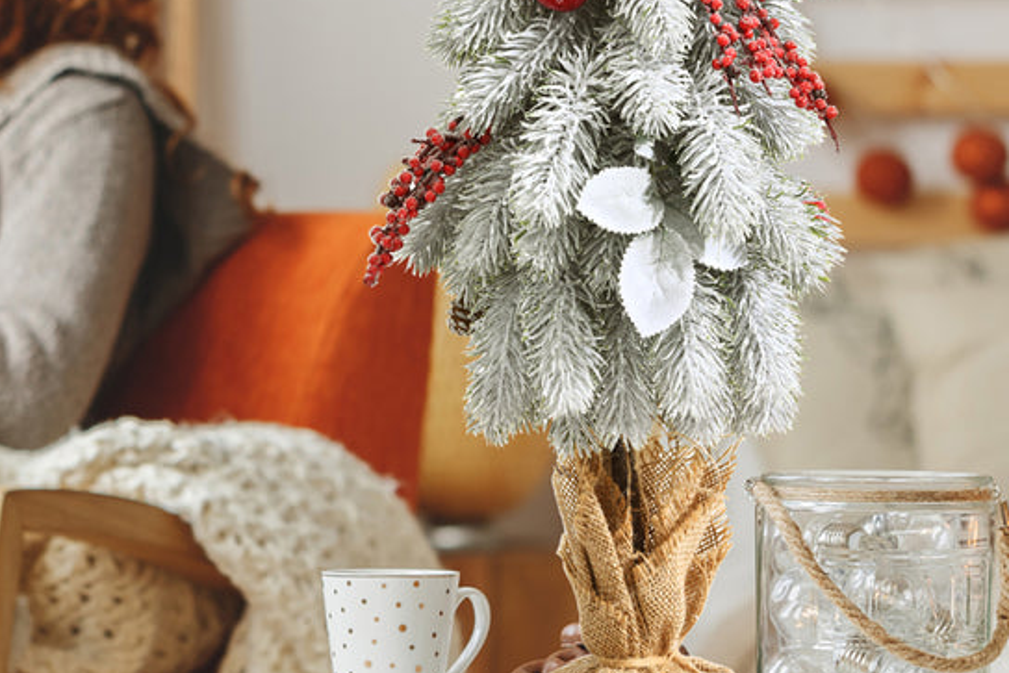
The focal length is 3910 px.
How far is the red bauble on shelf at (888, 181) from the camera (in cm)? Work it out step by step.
Edges: (884, 146), (884, 208)
Physical size ≈ 8.2 cm
Size in pixels = 208 - 146 = 62 px
Depth = focal length · physical size / size in pixels = 3910 · 8.2 / 62 = 517.1 cm
